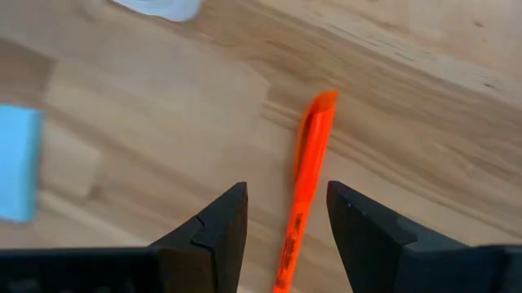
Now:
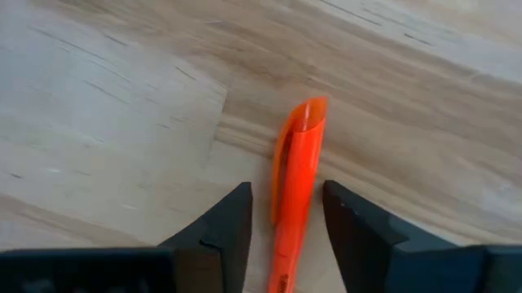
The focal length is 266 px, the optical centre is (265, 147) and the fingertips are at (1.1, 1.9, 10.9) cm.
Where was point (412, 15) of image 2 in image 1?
[400, 41]
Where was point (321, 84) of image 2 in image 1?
[336, 83]
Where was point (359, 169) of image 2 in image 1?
[360, 145]
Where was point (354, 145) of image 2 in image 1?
[357, 127]
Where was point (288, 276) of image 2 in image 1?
[302, 214]
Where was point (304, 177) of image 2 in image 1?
[316, 153]
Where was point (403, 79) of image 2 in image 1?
[394, 83]
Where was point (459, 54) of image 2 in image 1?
[435, 69]
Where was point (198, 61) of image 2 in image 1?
[254, 65]
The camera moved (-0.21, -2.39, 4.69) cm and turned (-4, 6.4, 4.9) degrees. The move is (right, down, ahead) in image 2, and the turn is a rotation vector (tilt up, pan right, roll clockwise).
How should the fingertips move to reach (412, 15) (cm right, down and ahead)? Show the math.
Same point in image 1: (400, 41)
Lens distortion: small
Without the rotation = (400, 41) rotated by (4, -6.4, -4.9) degrees = (358, 15)
Parallax in x = 358 - 412 = -54 px
Pixels from centre = 358 - 265 = 93 px
Depth = (focal length * move right - pixels from centre * move ahead) / parallax = (266 * (-0.21) - 93 * 4.69) / (-54) = (-55.86 - 436.17) / (-54) = -492.03 / (-54) = 9.1 cm
Right of the camera = (x - centre x) * depth / focal length = (412 - 265) * 9.1 / 266 = 5.0 cm
Down from the camera = (y - centre y) * depth / focal length = (15 - 147) * 9.1 / 266 = -4.5 cm
Offset = (right, down, depth) - fingertips = (5.0, -4.5, 9.1) - (1.1, 1.9, 10.9) = (3.9, -6.4, -1.8) cm
Is that point where the fingertips would close? no
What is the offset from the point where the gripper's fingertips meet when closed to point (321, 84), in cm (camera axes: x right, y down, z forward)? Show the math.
Same point in image 1: (336, 83)
Lens distortion: small
Without the rotation = (336, 83) rotated by (4, -6.4, -4.9) degrees = (300, 60)
Parallax in y = 60 - 84 = -24 px
Pixels from centre = 60 - 147 = -87 px
Depth = (focal length * move down - pixels from centre * move ahead) / parallax = (266 * (-2.39) - (-87) * 4.69) / (-24) = (-635.74 - (-408.03)) / (-24) = -227.71 / (-24) = 9.5 cm
Right of the camera = (x - centre x) * depth / focal length = (321 - 265) * 9.5 / 266 = 2.0 cm
Down from the camera = (y - centre y) * depth / focal length = (84 - 147) * 9.5 / 266 = -2.2 cm
Offset = (right, down, depth) - fingertips = (2.0, -2.2, 9.5) - (1.1, 1.9, 10.9) = (0.9, -4.1, -1.4) cm
Is that point where the fingertips would close? no
